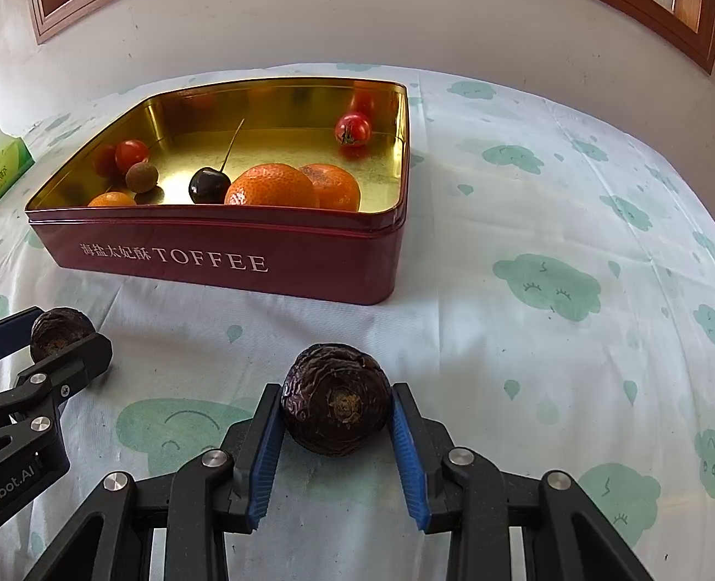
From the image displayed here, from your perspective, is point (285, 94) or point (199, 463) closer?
point (199, 463)

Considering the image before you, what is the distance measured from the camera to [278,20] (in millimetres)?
442

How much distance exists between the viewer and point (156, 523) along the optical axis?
2.18 inches

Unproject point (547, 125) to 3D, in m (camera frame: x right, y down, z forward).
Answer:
(0.229, -0.199, 0.324)

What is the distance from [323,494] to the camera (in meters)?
0.10

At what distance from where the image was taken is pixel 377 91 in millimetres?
230

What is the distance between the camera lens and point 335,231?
124 millimetres

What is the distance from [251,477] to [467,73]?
0.63m

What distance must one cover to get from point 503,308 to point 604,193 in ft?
0.67

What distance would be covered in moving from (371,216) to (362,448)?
8.4 centimetres

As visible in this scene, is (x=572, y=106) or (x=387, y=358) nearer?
(x=387, y=358)

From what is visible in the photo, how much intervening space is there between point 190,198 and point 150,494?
17.7 centimetres

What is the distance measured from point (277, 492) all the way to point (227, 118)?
29.1 cm

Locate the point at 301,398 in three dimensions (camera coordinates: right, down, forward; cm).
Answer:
(-1.7, 3.4, 10.1)

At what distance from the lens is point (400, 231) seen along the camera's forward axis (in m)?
0.13

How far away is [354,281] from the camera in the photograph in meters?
0.14

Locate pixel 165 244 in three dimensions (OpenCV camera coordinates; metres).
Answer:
(-0.088, -0.022, 0.138)

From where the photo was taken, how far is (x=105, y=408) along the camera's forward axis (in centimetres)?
11.4

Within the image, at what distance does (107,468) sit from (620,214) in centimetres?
38.5

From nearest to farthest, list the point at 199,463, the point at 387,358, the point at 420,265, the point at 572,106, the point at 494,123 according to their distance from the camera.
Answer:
the point at 199,463
the point at 387,358
the point at 420,265
the point at 494,123
the point at 572,106

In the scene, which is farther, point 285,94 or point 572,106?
point 572,106

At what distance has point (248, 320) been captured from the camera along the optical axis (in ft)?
0.48

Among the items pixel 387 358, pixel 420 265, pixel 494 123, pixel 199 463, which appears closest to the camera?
pixel 199 463
